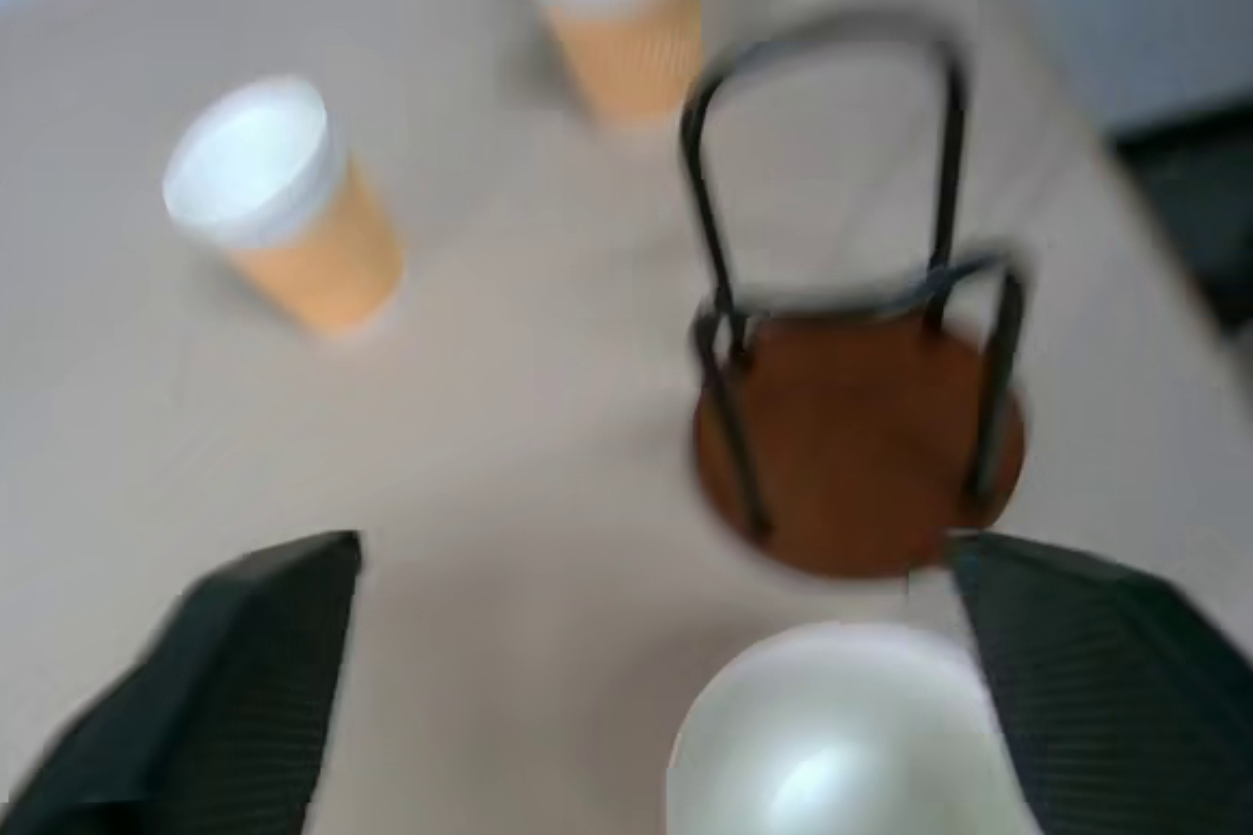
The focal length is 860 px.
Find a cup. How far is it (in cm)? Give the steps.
Location: (295, 241)
Edges: (243, 271), (344, 142)
Size in pixels = sqrt((344 - 243)^2 + (271 - 142)^2) = 164 px
Physical size ≈ 6.4 cm
Distance = focal length * physical size / size in pixels = 860 * 6.4 / 164 = 33.6 cm
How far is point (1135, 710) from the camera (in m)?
0.069
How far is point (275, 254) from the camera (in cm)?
32.8
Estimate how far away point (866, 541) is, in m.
0.259
